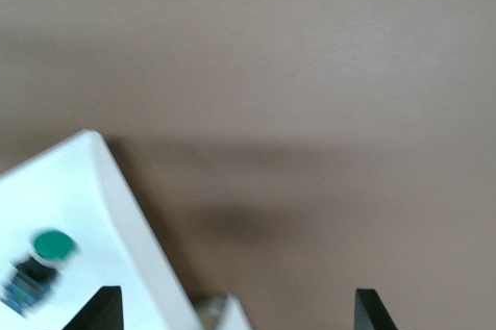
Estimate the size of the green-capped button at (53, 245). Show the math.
Real span ≈ 3.4 cm
Edge pixels: (41, 233), (66, 258)
Span in pixels = √((66 - 41)² + (258 - 233)²) = 35 px
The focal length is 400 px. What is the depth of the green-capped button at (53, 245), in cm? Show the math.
Depth = focal length × real span / span in pixels = 400 × 3.4 / 35 = 38.9 cm
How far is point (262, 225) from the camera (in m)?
0.451
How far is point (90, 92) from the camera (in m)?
0.444
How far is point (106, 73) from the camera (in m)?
0.439
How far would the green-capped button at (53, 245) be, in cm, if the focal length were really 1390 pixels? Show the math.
Depth = focal length × real span / span in pixels = 1390 × 3.4 / 35 = 135.0 cm
